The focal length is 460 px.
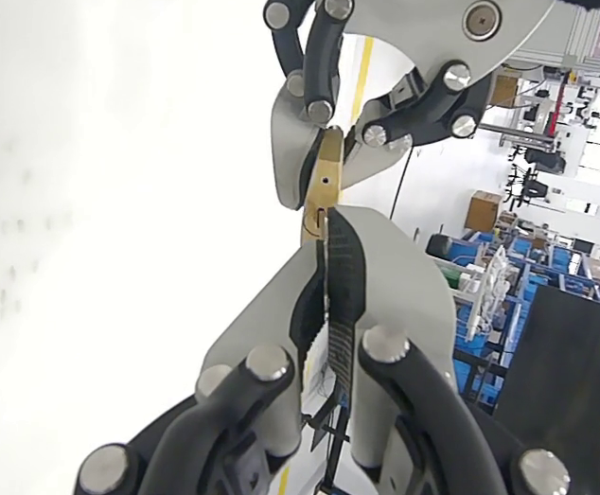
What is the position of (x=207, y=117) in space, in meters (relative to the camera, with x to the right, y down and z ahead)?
(-0.076, -0.108, 0.380)

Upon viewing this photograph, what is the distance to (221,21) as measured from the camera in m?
0.359

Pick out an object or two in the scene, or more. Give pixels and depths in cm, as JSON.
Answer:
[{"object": "padlock", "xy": [326, 174], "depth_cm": 15.5}]

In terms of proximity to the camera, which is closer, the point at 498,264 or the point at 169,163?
the point at 169,163

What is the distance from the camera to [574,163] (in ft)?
21.002

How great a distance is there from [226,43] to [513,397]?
2.379 meters

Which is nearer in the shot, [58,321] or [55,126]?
[55,126]

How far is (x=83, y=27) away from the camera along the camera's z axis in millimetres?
268

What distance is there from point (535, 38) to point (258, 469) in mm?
3568

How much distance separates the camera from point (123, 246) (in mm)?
348

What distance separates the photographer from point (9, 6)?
23.1cm

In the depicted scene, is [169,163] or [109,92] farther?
[169,163]

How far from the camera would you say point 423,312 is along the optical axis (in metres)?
0.098

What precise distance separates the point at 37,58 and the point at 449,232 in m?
5.432

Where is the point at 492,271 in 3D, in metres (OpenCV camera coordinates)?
(1.317, 0.170, 3.020)

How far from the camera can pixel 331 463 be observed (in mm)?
3786

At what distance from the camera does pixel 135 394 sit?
414 millimetres

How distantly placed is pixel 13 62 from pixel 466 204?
235.04 inches
